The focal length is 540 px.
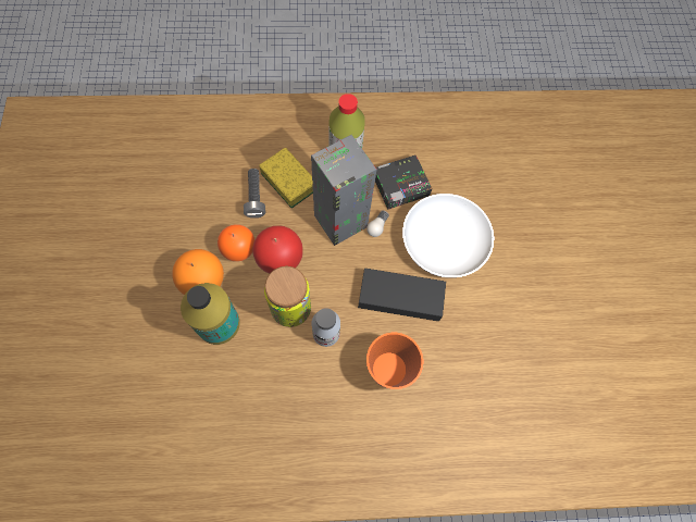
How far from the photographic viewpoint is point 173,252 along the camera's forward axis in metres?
0.93

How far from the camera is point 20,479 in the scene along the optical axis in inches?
31.28

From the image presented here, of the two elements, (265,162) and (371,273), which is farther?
(265,162)

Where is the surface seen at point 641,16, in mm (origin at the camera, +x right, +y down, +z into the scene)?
(1082, -901, 2008)

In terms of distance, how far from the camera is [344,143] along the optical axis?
0.79 m

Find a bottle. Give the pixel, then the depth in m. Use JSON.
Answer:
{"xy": [325, 327], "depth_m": 0.793}

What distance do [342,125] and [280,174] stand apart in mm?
147

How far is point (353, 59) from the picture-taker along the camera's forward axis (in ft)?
6.21

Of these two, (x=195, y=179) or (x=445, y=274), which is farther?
(x=195, y=179)

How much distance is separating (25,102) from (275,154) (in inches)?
19.51

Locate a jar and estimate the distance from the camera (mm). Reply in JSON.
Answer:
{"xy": [287, 296], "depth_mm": 783}

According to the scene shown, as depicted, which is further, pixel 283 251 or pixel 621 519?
pixel 621 519

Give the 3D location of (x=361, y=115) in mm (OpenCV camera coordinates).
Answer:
(22, -239, 897)

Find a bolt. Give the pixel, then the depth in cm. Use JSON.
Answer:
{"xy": [253, 194], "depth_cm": 94.4}

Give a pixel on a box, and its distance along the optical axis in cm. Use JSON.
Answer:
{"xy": [402, 295], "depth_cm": 88.2}

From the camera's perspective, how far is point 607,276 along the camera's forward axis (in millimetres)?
940

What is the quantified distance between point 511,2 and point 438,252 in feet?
4.90

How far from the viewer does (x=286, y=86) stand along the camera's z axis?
1.84 m

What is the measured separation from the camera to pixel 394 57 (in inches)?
74.89

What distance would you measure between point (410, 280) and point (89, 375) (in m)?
0.53

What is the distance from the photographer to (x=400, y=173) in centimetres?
96.7
